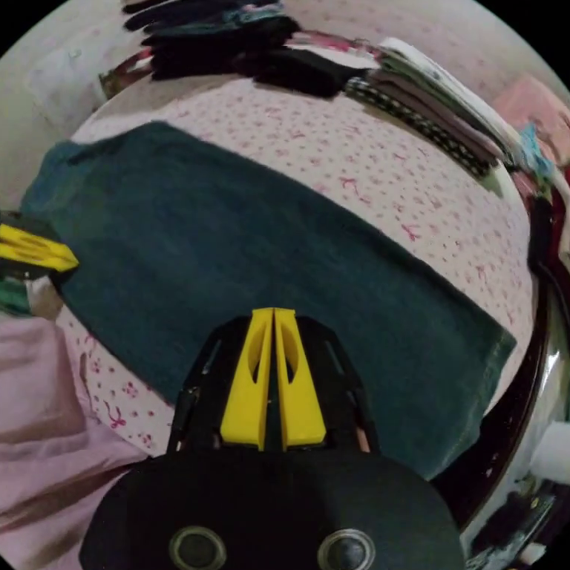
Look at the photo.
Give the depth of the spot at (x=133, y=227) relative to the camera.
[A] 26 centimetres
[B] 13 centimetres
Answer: [A] 26 centimetres
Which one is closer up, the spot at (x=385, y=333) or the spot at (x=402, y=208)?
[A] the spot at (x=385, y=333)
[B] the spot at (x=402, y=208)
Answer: [A] the spot at (x=385, y=333)
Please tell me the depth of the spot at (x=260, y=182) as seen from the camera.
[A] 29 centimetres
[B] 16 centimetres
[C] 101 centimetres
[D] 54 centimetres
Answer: [A] 29 centimetres
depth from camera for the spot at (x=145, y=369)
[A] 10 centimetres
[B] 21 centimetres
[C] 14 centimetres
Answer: [B] 21 centimetres
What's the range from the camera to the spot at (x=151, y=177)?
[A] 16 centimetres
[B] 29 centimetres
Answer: [B] 29 centimetres
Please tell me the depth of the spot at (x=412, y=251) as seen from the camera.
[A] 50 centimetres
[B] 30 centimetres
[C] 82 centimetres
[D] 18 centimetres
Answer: [B] 30 centimetres
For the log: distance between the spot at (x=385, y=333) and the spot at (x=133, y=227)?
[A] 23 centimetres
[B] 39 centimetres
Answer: [B] 39 centimetres
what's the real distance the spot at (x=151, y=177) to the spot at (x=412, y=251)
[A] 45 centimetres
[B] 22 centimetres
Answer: [A] 45 centimetres
